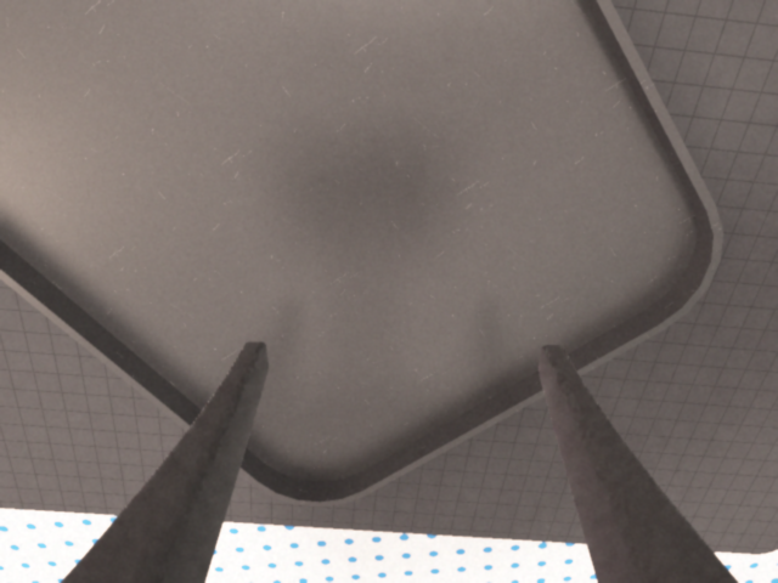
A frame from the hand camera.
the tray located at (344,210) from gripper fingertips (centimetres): 8.7
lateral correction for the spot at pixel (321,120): left
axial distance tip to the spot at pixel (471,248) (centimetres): 8.5
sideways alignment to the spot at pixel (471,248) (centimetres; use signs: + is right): 2.7
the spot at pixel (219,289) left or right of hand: left
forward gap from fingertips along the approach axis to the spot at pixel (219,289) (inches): 3.2
